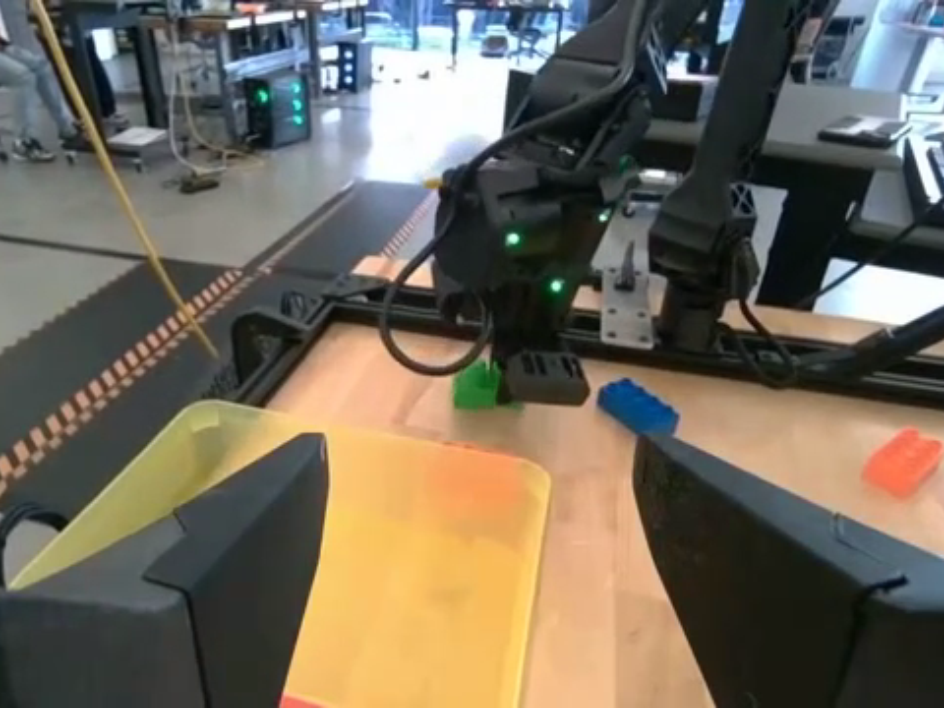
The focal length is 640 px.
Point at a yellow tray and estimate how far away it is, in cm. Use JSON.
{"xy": [412, 640], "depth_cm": 36.5}
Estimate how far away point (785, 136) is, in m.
0.845
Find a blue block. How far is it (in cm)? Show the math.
Position in the image: (644, 413)
Opposite edges: (602, 386), (671, 431)
Size in the image = √((671 − 602)² + (431 − 386)²) = 82 px
Real size ≈ 6.8 cm
Distance from the camera = focal length × real size ÷ size in the image = 640 × 6.8 ÷ 82 = 53.1 cm
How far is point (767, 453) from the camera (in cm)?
51.6
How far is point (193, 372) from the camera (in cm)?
210.7
